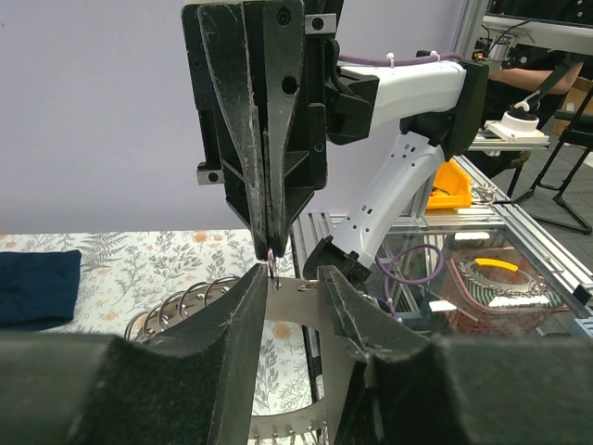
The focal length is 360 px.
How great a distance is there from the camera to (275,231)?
0.480ft

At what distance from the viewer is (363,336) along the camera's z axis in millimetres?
75

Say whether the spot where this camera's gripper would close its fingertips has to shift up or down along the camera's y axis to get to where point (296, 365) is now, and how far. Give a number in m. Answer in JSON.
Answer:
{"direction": "down", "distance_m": 0.183}

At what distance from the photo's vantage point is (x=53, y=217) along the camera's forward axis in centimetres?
78.1

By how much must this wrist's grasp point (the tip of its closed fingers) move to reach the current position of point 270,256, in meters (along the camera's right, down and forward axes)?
(-0.008, -0.007, -0.002)

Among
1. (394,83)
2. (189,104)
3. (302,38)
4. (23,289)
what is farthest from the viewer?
(189,104)

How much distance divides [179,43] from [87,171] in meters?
0.326

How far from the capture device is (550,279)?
0.705 m

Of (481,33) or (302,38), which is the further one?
(481,33)

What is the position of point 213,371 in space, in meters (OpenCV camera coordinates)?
(-0.013, 0.022, 0.055)

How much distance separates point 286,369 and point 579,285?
0.583 metres

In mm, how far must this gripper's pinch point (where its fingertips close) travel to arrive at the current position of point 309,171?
80

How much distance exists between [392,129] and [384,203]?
0.326 meters

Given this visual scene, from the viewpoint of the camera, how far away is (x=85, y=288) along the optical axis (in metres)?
0.623

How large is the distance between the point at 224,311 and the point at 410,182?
44.4 centimetres

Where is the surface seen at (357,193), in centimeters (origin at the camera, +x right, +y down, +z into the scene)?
(13.6, -8.0, 84.3)

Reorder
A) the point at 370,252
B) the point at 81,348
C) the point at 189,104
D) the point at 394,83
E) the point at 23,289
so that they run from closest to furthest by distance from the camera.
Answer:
the point at 81,348, the point at 394,83, the point at 370,252, the point at 23,289, the point at 189,104

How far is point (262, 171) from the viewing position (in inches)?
6.05

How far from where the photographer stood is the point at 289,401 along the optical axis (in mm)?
480

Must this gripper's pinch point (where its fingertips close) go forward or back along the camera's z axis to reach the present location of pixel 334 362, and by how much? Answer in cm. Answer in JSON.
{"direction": "back", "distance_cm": 6.7}

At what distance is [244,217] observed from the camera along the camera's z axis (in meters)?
0.189

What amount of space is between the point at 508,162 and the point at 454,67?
4.104 feet

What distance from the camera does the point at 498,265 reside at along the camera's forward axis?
2.371 feet

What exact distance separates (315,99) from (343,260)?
31.4 centimetres

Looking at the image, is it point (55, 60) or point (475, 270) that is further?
point (475, 270)

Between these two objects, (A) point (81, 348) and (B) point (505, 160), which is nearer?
(A) point (81, 348)

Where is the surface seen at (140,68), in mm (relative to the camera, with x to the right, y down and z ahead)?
(-280, -281, 632)
